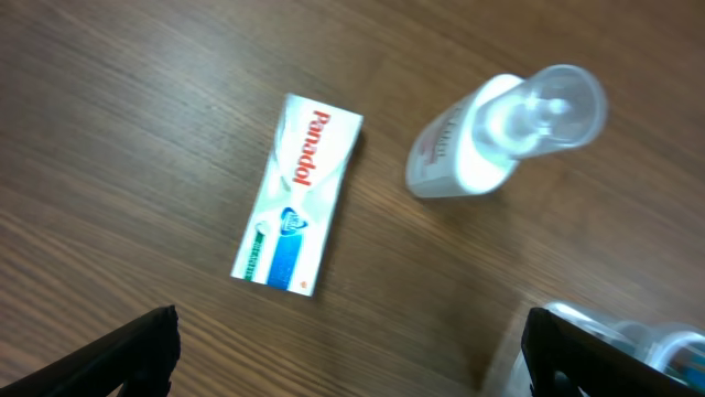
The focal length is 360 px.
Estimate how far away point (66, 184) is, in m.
0.230
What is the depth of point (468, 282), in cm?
26.3
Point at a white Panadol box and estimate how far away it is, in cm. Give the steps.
Location: (280, 253)
Edge pixels: (271, 285), (323, 104)
Size in the image = √((323 - 271)² + (285 - 104)²) = 188 px
True size ≈ 11.7 cm
Depth = focal length × true size / size in the image = 360 × 11.7 / 188 = 22.4 cm
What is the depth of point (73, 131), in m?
0.232
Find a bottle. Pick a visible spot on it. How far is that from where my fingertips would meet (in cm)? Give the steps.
Where the fingertips would meet: pixel (350, 326), depth ≈ 9.5 cm
Bottle: pixel (530, 117), depth ≈ 12.6 cm
Forward = object depth - fingertip depth = 12.6 - 9.5 = 3.1 cm
Right of the fingertips ≈ 6.4 cm
Down from the fingertips ≈ -6.3 cm
Straight-line distance = √(forward² + right² + down²) = √(3.1² + 6.4² + (-6.3)²) = 9.5 cm
